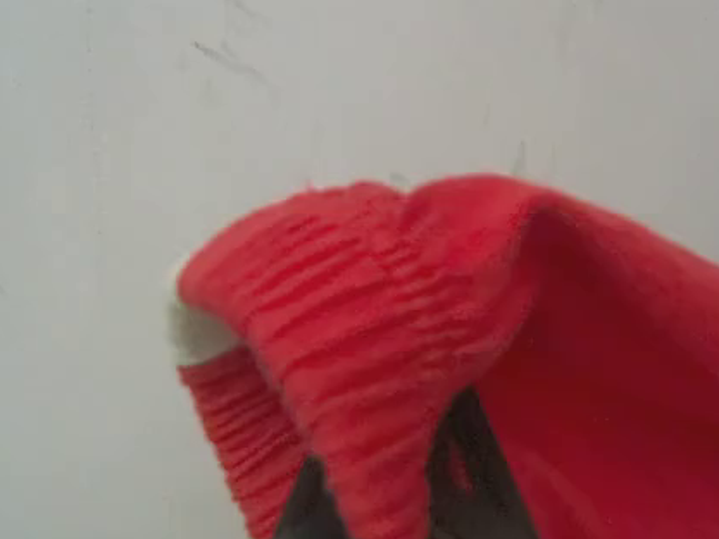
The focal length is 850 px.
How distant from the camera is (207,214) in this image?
0.421 m

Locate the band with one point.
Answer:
[369,317]

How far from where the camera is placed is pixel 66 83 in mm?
383

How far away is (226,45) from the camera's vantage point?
39.1cm

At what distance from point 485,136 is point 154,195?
166mm

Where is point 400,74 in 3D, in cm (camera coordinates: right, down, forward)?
(2.0, -9.5, 41.4)

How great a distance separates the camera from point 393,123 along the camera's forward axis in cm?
42.3

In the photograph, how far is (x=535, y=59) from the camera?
0.426 m

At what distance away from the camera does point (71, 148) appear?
1.295 feet

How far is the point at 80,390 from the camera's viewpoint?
1.460 ft

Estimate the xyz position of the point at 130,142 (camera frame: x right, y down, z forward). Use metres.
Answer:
(-0.104, -0.058, 0.400)

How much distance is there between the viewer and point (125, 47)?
38.2cm
